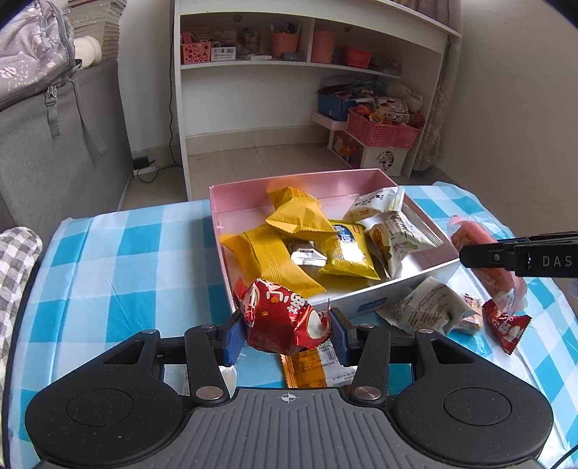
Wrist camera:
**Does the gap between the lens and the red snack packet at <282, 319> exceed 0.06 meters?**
Yes

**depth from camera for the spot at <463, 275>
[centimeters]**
Roughly 30.1 centimeters from the viewpoint.

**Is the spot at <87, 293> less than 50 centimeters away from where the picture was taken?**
Yes

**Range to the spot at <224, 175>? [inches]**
It's 40.6 inches away.

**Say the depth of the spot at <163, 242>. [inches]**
About 11.9 inches from the camera.

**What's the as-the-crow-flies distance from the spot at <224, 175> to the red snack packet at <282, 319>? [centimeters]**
Just about 99.2 centimeters.

